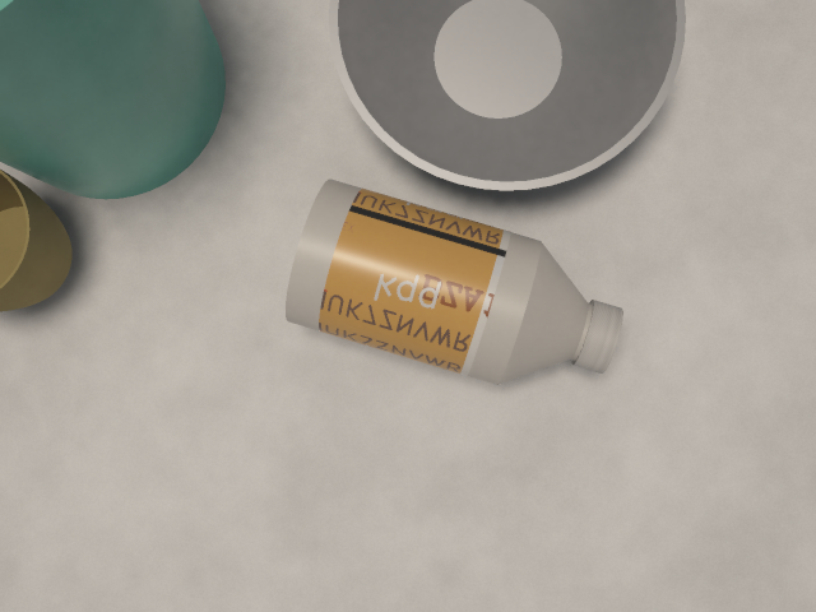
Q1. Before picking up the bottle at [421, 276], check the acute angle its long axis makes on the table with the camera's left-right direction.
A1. about 17 deg

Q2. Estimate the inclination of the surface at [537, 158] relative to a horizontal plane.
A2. about 48 deg

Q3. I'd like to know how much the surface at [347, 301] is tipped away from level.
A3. about 36 deg

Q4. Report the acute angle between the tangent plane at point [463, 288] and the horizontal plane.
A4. about 2 deg

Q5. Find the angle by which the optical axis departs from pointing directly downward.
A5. about 6 deg

